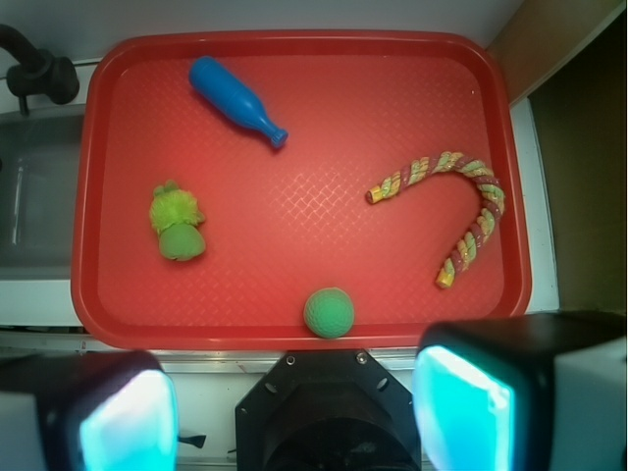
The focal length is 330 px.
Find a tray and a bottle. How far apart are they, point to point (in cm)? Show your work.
Tray: at (294, 206), depth ≈ 29.0 cm
Bottle: at (233, 98), depth ≈ 28.1 cm
Offset in the image plane ≈ 10.9 cm
Depth offset = 29.0 - 28.1 = 0.9 cm
Straight-line distance = √(offset in the image plane² + depth offset²) = √(10.9² + 0.9²) = 10.9 cm
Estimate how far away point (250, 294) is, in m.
0.28
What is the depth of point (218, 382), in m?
0.28
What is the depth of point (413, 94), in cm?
30.5
